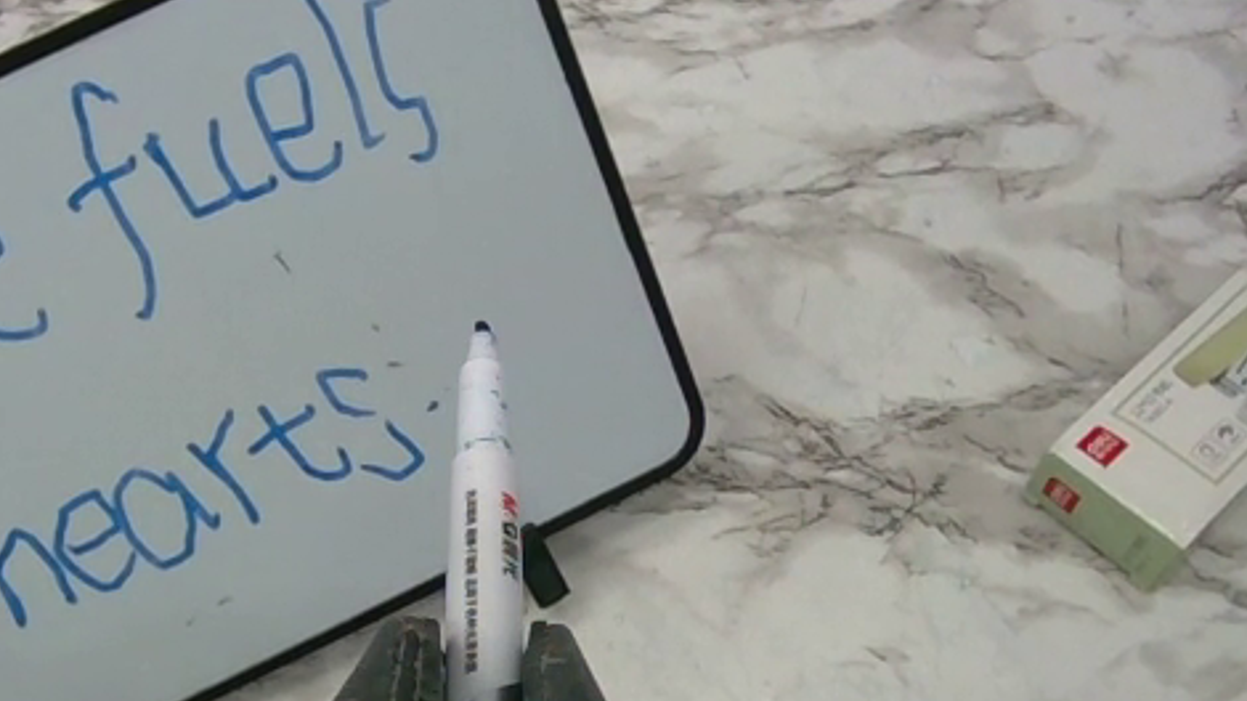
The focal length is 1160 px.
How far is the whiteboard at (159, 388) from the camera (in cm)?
36.2
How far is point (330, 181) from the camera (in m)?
0.347
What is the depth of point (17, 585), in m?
0.374
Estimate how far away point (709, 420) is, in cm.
45.6
